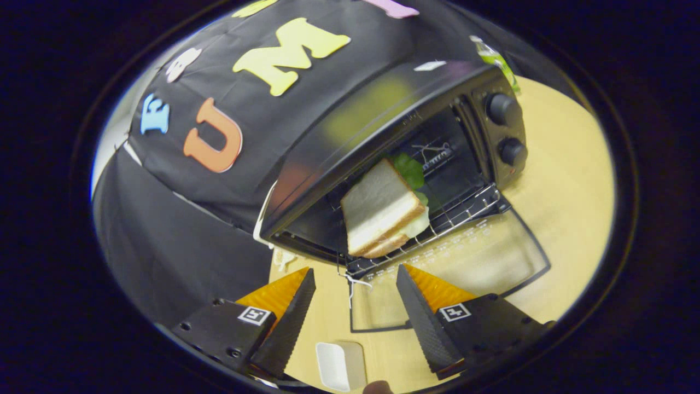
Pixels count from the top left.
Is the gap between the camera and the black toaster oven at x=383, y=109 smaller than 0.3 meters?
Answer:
Yes.
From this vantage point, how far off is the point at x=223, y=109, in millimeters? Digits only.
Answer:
417
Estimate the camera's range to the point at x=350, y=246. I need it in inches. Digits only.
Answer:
7.7
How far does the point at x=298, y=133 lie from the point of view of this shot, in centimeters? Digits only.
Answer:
52.0
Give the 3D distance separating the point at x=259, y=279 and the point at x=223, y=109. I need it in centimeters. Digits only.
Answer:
93.7
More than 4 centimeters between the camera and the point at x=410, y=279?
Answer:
Yes.
